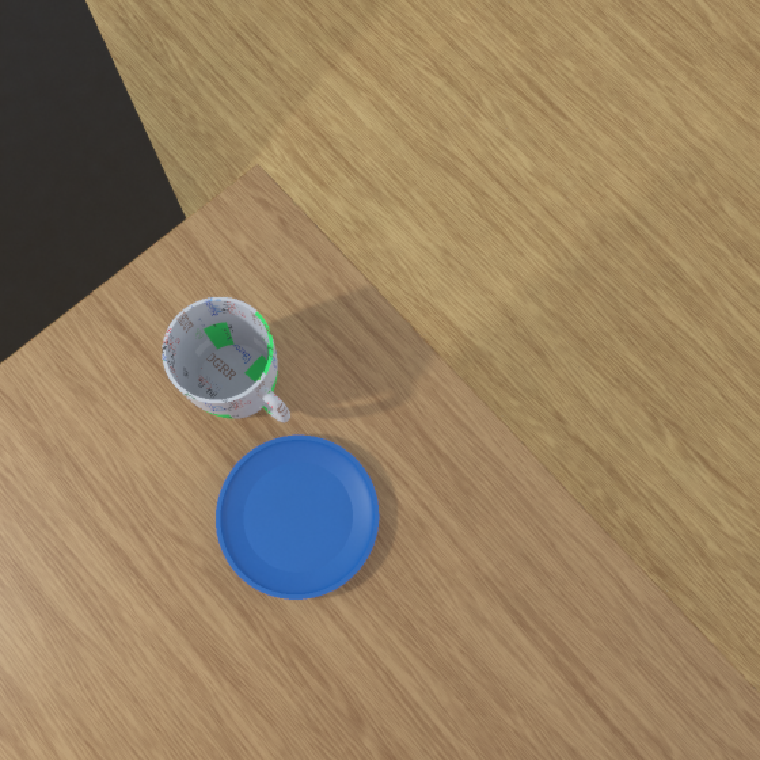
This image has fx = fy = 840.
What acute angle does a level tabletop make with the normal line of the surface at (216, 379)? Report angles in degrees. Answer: Roughly 90°.
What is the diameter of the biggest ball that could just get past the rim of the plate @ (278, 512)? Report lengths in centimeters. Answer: Roughly 13.3 centimetres.
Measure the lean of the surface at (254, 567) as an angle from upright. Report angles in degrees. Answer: Roughly 66°.
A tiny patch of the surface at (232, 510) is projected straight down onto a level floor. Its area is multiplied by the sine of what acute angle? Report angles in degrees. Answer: Roughly 67°.
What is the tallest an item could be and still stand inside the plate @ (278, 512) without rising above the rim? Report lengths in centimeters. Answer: Roughly 1.0 centimetres.
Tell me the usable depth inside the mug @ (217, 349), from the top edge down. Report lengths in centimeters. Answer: Roughly 9.9 centimetres.
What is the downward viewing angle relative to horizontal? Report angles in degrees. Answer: Roughly 76°.
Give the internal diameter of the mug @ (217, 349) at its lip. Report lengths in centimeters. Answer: Roughly 8.2 centimetres.
